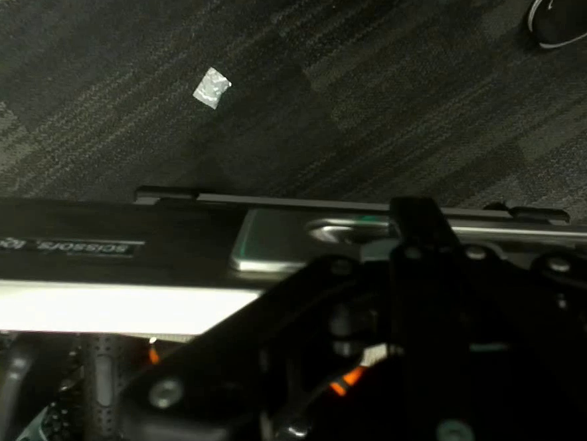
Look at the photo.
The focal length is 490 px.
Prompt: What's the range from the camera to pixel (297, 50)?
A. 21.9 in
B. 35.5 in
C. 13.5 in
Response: B

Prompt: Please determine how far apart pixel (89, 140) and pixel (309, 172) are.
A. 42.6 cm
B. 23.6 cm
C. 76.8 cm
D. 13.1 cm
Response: A

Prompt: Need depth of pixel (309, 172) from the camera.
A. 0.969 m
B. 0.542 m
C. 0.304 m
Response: A

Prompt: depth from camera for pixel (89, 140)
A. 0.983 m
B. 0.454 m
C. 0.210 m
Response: A

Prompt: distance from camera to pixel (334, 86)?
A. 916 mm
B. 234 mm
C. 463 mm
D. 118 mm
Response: A

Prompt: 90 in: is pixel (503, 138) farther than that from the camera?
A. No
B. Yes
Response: A

